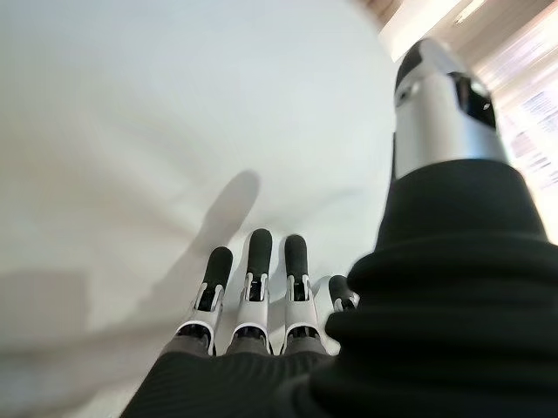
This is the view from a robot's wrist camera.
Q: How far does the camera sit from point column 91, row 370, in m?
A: 0.148 m.
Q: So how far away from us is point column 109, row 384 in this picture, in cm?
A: 15.0 cm.
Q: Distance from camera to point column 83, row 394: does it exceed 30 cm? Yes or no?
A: No.
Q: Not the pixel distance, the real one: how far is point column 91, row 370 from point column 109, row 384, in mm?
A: 12 mm.
